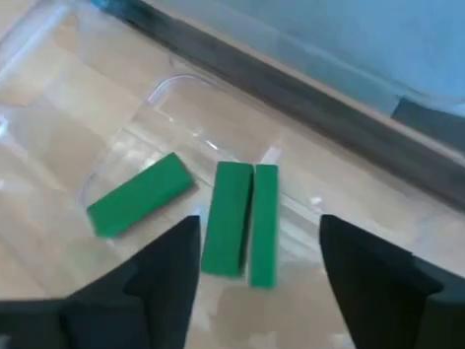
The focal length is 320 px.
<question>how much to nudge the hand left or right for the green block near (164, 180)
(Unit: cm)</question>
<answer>Estimate: 5.7 cm to the left.</answer>
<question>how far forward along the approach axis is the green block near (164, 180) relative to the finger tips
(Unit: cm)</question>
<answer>Roughly 10.6 cm.</answer>
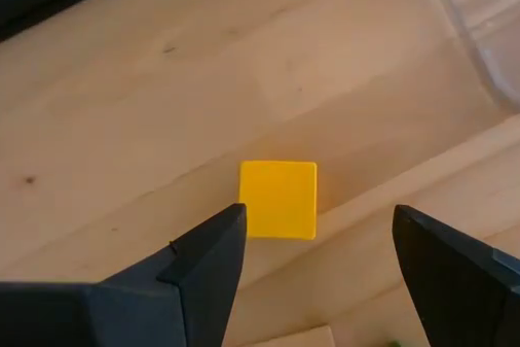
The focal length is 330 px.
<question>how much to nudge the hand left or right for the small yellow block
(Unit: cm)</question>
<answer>Estimate: 1.5 cm to the left.</answer>
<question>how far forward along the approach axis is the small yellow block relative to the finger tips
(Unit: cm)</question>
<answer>Roughly 3.0 cm.</answer>
